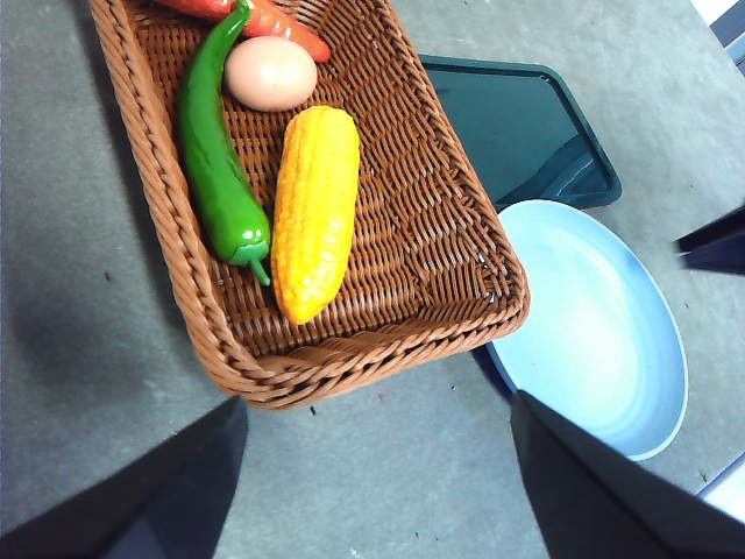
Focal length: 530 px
1. I'd like to know the width of the corn.
[A] 4 centimetres
[B] 8 centimetres
A
2. Depth-wise, the green pepper or the brown wicker basket: which comes first?
[A] the green pepper
[B] the brown wicker basket
A
3. What width must the gripper clear to close on the small tan-pink egg?
[A] 4 centimetres
[B] 6 centimetres
[C] 9 centimetres
B
